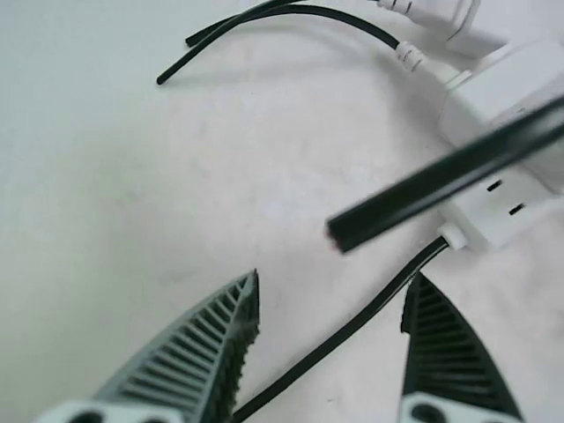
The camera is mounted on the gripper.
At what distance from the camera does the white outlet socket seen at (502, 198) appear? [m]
It's 0.139 m away.
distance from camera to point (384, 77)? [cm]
Maybe 17.7 cm.
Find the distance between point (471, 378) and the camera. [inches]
It's about 3.4 in away.
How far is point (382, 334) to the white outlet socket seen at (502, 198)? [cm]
My estimate is 6.5 cm.
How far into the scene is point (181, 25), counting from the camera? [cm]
The camera is 20.3 cm from point (181, 25).
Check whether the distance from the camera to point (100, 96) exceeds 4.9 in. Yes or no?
yes
